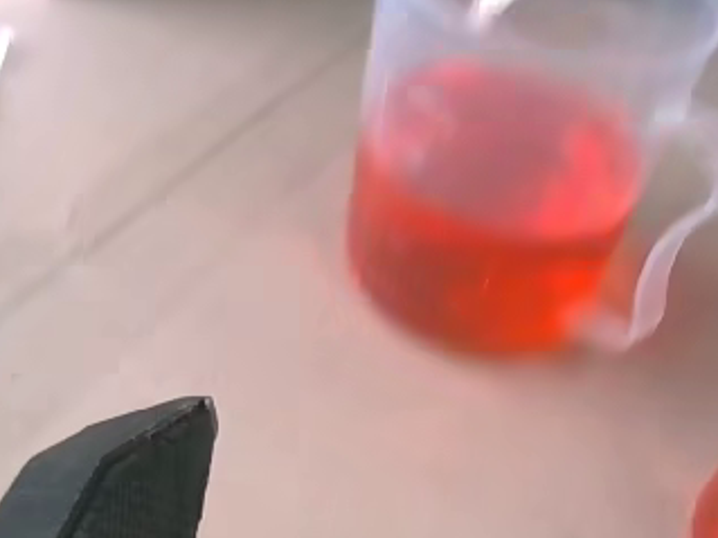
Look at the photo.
Prompt: How do pixel (667, 530) and pixel (23, 28) compare, which is closer to the camera? Return JSON.
Response: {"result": "pixel (667, 530)"}

Prompt: How do pixel (336, 404) and pixel (156, 241) compare, which is closer to the camera? Return JSON.
Response: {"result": "pixel (336, 404)"}

Prompt: How do pixel (145, 133) and pixel (221, 305) compare, which is closer to the camera? Return JSON.
Response: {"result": "pixel (221, 305)"}

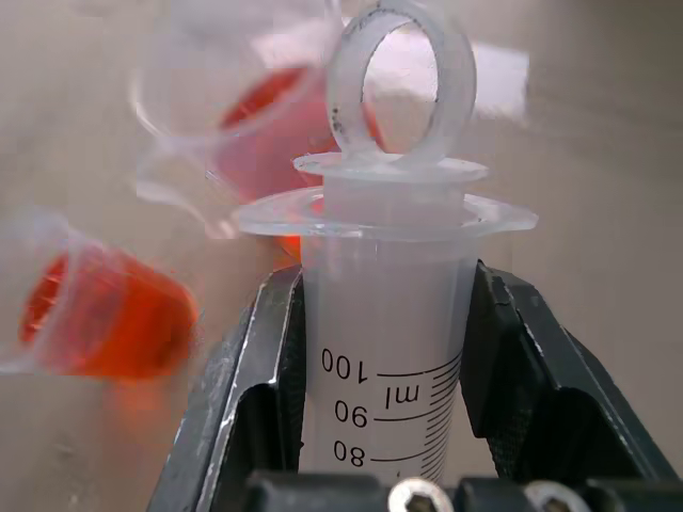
Prompt: How do pixel (285, 379) and pixel (319, 390) compare, which is closer to the camera? Return JSON.
Response: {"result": "pixel (285, 379)"}

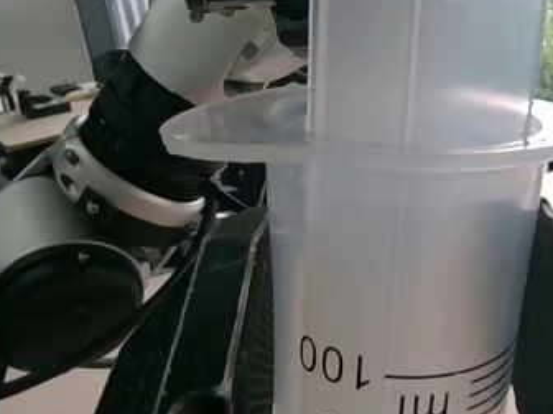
Prompt: How do pixel (94, 199) and pixel (474, 18) compare, which is closer to the camera? Return JSON.
Response: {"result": "pixel (474, 18)"}

